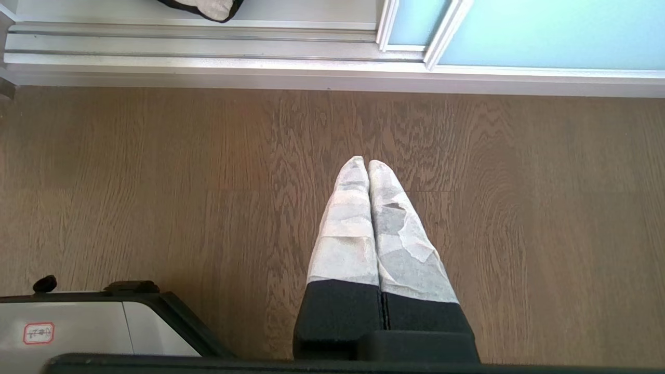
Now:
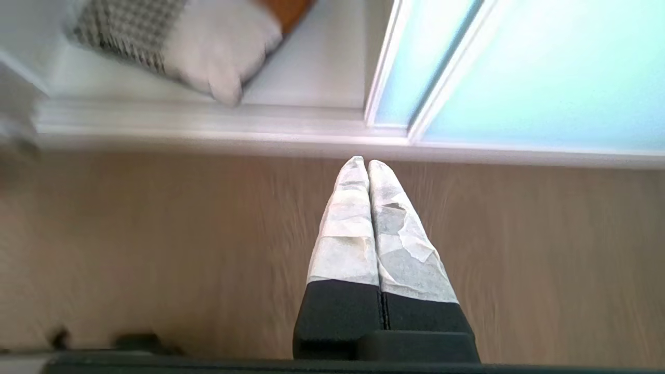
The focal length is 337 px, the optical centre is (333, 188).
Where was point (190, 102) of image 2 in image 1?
[176, 26]
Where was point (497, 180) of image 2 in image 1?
[528, 113]
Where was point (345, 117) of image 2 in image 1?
[355, 39]
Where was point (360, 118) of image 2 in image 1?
[372, 40]
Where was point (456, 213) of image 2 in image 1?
[481, 151]
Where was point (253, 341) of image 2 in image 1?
[258, 289]
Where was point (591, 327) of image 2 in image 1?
[627, 273]
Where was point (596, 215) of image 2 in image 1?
[640, 152]
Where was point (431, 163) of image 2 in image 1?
[453, 95]
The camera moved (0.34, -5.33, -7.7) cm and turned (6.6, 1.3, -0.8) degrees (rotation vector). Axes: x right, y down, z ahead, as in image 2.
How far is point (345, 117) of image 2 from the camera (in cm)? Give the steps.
In image 1: (355, 39)
Lens distortion: small
With the camera's turn undone = (355, 39) rotated by (-6.6, -1.3, 0.8) degrees = (348, 84)
Shift in y = 84 - 117 = -33 px
Pixels from centre = 84 - 188 = -104 px
Depth = (focal length * move down - pixels from centre * move ahead) / shift = (337 * (-5.33) - (-104) * (-7.7)) / (-33) = (-1796.21 - 800.8) / (-33) = -2597.01 / (-33) = 78.7 cm
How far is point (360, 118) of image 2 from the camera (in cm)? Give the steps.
In image 1: (372, 40)
Lens distortion: small
With the camera's turn undone = (372, 40) rotated by (-6.6, -1.3, 0.8) degrees = (365, 85)
Shift in y = 85 - 118 = -33 px
Pixels from centre = 85 - 188 = -103 px
Depth = (focal length * move down - pixels from centre * move ahead) / shift = (337 * (-5.33) - (-103) * (-7.7)) / (-33) = (-1796.21 - 793.1) / (-33) = -2589.31 / (-33) = 78.5 cm
